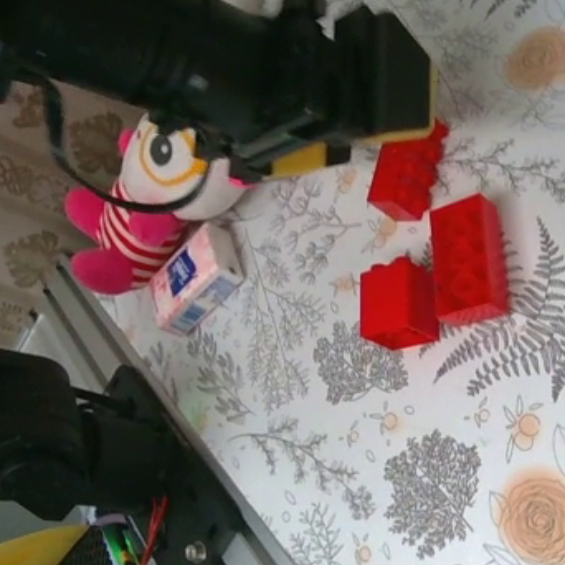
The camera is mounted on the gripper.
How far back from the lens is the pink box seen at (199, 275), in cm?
about 47.1 cm
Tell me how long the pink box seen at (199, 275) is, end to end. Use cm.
about 8.3 cm
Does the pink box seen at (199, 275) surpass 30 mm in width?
yes
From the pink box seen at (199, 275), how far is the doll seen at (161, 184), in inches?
about 2.8 in
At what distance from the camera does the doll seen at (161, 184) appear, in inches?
about 18.2 in
